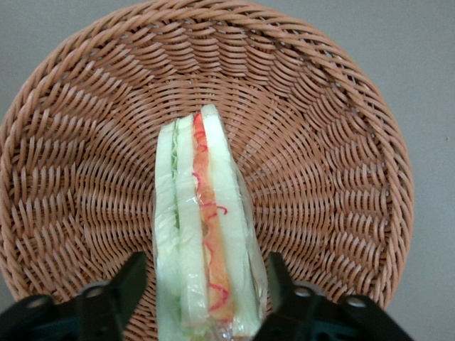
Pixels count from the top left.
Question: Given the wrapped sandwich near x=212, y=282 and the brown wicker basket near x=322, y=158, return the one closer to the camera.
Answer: wrapped sandwich

